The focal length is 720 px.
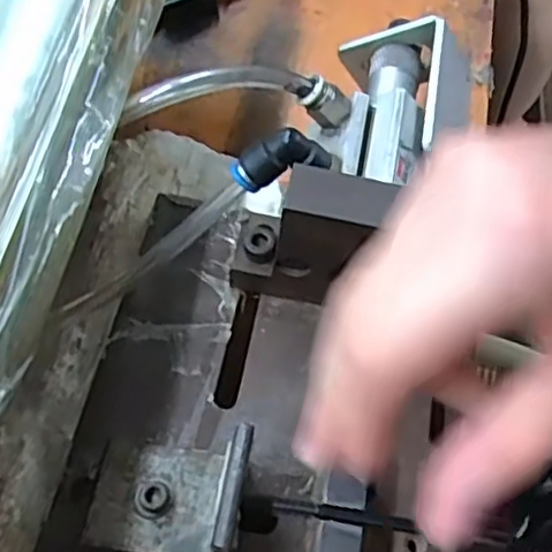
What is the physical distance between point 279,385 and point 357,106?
0.378 feet

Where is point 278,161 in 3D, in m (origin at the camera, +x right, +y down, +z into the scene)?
(0.001, -0.042, 0.258)

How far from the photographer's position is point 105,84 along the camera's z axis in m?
0.25

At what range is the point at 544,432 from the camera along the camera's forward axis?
0.552 ft

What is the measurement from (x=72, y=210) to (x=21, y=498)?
0.376 feet

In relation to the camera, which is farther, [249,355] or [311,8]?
[311,8]

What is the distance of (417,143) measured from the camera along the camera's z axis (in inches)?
10.79

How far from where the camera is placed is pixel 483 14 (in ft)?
1.37

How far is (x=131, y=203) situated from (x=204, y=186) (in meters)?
0.04

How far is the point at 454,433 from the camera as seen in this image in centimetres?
17.8

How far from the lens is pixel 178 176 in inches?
13.83

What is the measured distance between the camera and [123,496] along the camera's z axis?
26.4 cm

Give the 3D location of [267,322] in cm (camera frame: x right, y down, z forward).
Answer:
(-0.2, 1.8, 30.1)

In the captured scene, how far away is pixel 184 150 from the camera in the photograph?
35.7cm

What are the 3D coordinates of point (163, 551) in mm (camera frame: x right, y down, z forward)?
(-36, 91, 257)

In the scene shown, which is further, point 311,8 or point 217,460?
point 311,8

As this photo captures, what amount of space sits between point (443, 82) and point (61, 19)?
156mm

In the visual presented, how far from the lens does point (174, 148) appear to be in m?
0.35

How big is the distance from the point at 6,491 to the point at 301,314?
0.409 ft

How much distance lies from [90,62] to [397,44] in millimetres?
142
